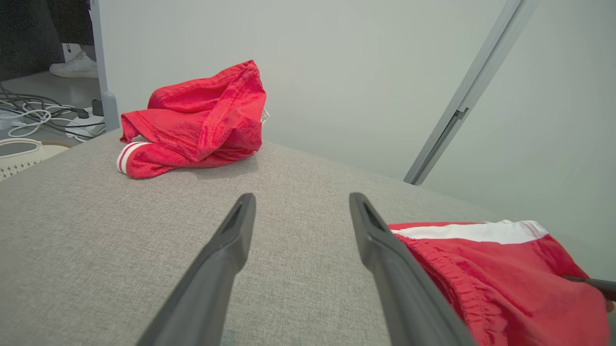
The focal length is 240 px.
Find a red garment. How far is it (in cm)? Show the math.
Position in the image: (199, 120)
Opposite edges: (124, 147), (263, 104)
Size in pixels = √((263 − 124)² + (147 − 104)²) = 145 px
Actual size ≈ 16.7 cm
Distance from the camera = focal length × actual size / size in pixels = 240 × 16.7 / 145 = 27.6 cm
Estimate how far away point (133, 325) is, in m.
0.146
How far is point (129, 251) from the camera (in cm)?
18.3
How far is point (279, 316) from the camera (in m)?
0.173
